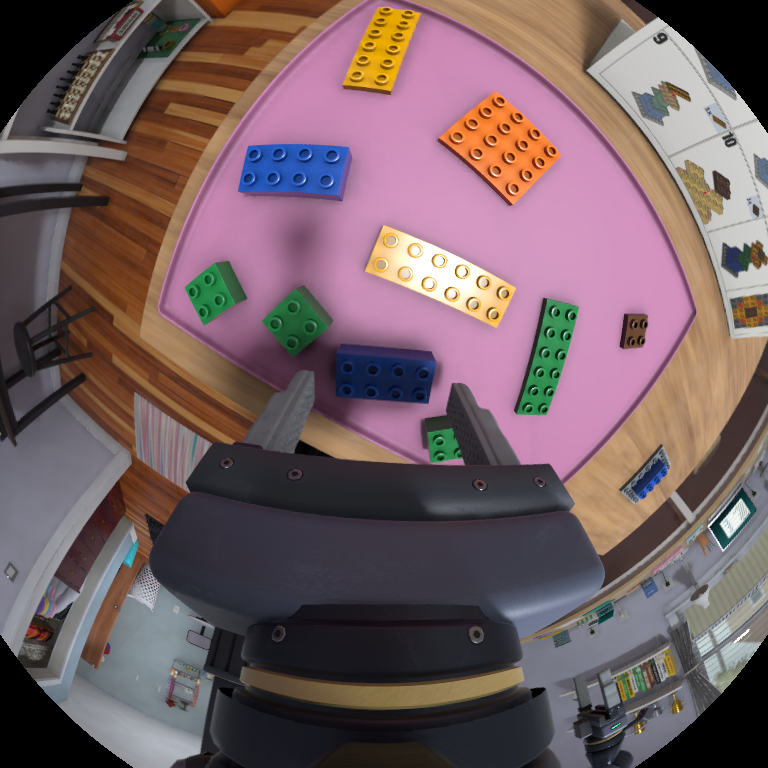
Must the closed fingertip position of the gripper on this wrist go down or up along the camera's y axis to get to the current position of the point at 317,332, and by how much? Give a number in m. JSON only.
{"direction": "up", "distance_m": 0.036}

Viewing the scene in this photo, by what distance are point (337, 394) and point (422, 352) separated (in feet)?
0.211

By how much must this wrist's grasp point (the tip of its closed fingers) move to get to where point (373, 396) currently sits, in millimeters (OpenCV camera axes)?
(-6, 4, 16)

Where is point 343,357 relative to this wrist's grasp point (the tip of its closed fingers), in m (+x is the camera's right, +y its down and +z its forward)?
(-0.024, -0.021, 0.008)

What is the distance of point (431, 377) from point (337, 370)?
0.200ft

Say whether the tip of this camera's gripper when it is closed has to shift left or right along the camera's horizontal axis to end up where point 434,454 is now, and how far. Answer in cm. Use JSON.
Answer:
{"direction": "right", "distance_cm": 4.0}

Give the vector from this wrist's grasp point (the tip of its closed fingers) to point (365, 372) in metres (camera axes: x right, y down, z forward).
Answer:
(-0.011, -0.012, 0.013)

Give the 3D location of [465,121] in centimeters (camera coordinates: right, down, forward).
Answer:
(5.0, -16.1, 10.9)

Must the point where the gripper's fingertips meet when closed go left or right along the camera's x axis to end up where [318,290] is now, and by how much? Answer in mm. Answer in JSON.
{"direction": "left", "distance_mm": 42}

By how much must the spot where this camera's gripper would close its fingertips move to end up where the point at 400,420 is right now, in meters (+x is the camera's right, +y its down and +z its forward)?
(0.014, 0.024, 0.053)

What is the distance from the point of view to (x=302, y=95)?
0.344 feet

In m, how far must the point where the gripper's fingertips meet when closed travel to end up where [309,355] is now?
0.064

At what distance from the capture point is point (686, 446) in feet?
0.867

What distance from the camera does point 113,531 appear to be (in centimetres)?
153.8

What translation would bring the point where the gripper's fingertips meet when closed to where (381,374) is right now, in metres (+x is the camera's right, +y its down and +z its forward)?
(-0.001, -0.011, 0.013)

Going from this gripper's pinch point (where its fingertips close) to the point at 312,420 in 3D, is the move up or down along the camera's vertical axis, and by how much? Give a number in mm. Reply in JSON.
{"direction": "down", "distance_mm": 26}

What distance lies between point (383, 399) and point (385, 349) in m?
0.034

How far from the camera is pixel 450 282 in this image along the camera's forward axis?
163 mm

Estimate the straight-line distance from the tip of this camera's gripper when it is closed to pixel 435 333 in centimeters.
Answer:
5.7

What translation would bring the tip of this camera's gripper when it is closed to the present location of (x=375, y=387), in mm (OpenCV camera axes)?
(-4, -2, 13)
